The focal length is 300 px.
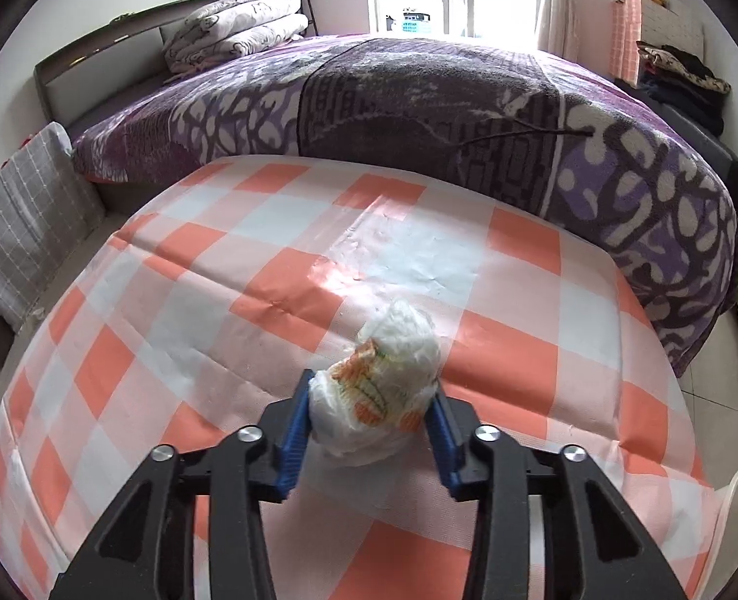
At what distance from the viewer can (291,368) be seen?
0.444 ft

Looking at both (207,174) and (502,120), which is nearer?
(502,120)

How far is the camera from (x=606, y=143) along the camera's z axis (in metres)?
0.174

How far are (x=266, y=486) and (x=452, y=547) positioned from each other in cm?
8.2

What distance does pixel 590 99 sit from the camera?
0.599 ft

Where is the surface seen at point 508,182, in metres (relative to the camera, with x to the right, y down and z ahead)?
(0.122, -0.103, 0.229)

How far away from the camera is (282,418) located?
8.7cm

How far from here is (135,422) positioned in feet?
0.402

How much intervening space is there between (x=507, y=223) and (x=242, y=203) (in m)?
0.210

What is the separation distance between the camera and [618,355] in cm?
13.2

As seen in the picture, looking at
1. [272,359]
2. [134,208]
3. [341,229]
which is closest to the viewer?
[272,359]

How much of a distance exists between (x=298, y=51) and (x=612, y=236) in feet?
1.726

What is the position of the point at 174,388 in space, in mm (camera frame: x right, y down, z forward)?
(-106, 48, 135)

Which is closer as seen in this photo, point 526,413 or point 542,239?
point 526,413

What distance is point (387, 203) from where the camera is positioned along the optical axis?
21.4 cm

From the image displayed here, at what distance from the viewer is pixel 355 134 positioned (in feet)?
0.865

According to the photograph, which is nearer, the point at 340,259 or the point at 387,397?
the point at 387,397

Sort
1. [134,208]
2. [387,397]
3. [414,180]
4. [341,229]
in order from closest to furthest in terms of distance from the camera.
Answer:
[387,397] < [341,229] < [414,180] < [134,208]

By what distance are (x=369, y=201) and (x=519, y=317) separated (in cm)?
13.5

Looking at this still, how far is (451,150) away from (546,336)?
7.15 inches

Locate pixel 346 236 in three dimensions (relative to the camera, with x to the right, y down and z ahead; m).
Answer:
(-0.014, -0.041, 0.189)

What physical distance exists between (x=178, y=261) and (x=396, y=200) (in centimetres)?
16.7

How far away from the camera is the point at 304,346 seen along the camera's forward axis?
0.460 feet
